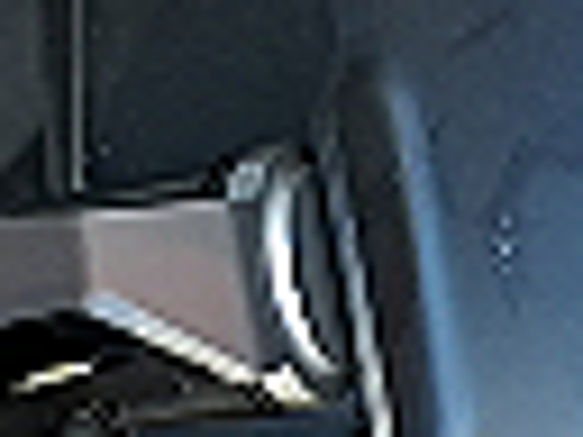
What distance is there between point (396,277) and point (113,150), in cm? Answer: ~19.7 cm
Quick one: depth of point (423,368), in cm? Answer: ~40.2 cm
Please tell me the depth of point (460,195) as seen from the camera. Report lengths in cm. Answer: ~40.0 cm
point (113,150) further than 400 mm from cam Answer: yes
